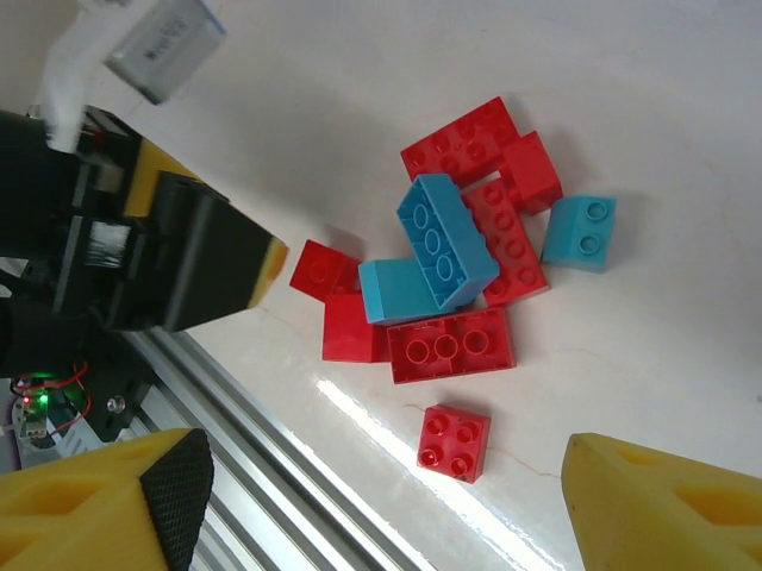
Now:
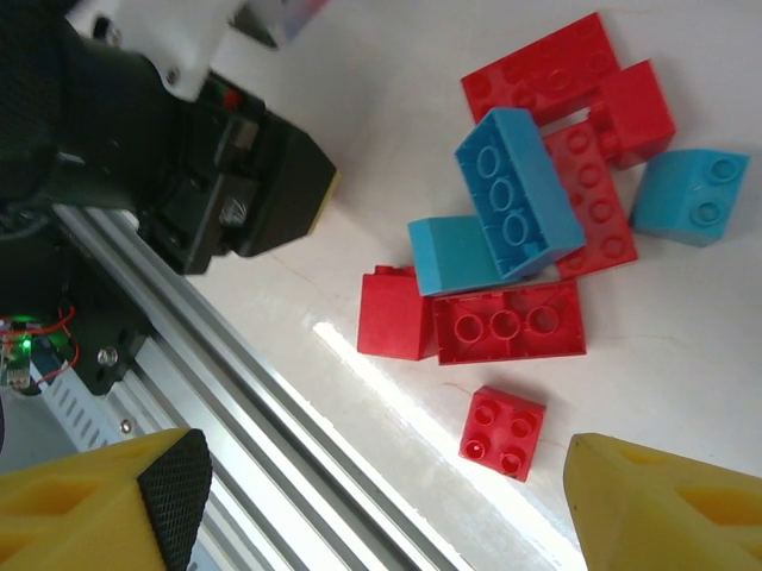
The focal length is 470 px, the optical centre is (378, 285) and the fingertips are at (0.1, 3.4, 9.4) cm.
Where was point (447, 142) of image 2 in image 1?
[395, 202]
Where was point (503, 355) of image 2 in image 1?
[445, 372]
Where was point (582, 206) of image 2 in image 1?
[500, 246]
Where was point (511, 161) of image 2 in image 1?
[435, 214]
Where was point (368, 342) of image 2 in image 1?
[330, 353]
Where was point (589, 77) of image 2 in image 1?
[495, 146]
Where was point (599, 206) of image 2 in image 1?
[513, 245]
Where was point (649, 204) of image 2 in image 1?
[552, 240]
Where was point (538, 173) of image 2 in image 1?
[458, 222]
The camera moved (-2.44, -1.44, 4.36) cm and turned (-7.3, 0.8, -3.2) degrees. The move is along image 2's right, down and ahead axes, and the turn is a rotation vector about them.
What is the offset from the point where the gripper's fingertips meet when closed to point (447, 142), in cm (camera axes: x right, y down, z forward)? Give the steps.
In image 1: (395, 202)
Lens distortion: small
Corrected for the turn = (395, 202) rotated by (7.3, -0.8, 3.2) degrees = (395, 140)
Parallax in x = 395 - 447 = -52 px
Pixels from centre = 395 - 378 = 17 px
Depth = (focal length * move right - pixels from centre * move ahead) / parallax = (470 * (-2.44) - 17 * 4.36) / (-52) = (-1146.8 - 74.12) / (-52) = -1220.92 / (-52) = 23.5 cm
Right of the camera = (x - centre x) * depth / focal length = (447 - 378) * 23.5 / 470 = 3.5 cm
Down from the camera = (y - centre y) * depth / focal length = (142 - 285) * 23.5 / 470 = -7.2 cm
From the fingertips = (right, down, depth) - fingertips = (3.5, -7.2, 23.5) - (0.1, 3.4, 9.4) = (3.4, -10.6, 14.1) cm
Between the fingers? no
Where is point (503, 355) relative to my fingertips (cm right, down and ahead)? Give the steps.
In image 1: (445, 372)
Lens distortion: small
Corrected for the turn = (445, 372) rotated by (7.3, -0.8, 3.2) degrees = (434, 314)
Parallax in x = 434 - 503 = -69 px
Pixels from centre = 434 - 378 = 56 px
Depth = (focal length * move right - pixels from centre * move ahead) / parallax = (470 * (-2.44) - 56 * 4.36) / (-69) = (-1146.8 - 244.16) / (-69) = -1390.96 / (-69) = 20.2 cm
Right of the camera = (x - centre x) * depth / focal length = (503 - 378) * 20.2 / 470 = 5.4 cm
Down from the camera = (y - centre y) * depth / focal length = (355 - 285) * 20.2 / 470 = 3.0 cm
From the fingertips = (right, down, depth) - fingertips = (5.4, 3.0, 20.2) - (0.1, 3.4, 9.4) = (5.3, -0.4, 10.8) cm
Between the fingers? no
